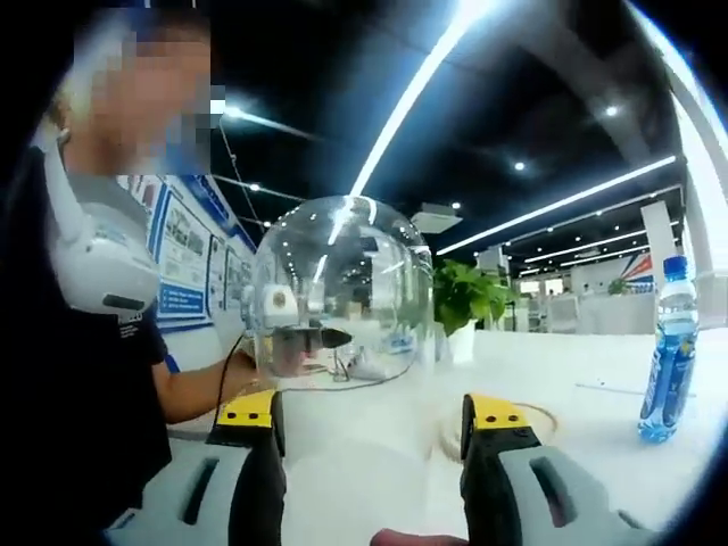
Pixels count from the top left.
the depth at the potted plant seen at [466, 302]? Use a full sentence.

The estimated depth of the potted plant seen at [466, 302] from the camera is 2 feet.

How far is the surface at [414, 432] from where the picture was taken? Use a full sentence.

The image puts the surface at [414, 432] at a depth of 1 foot.

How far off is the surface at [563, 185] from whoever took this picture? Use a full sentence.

The surface at [563, 185] appears at a camera distance of 9 feet.

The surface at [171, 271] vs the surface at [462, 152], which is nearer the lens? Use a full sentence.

Between the surface at [171, 271] and the surface at [462, 152], the one closer to the camera is the surface at [171, 271].

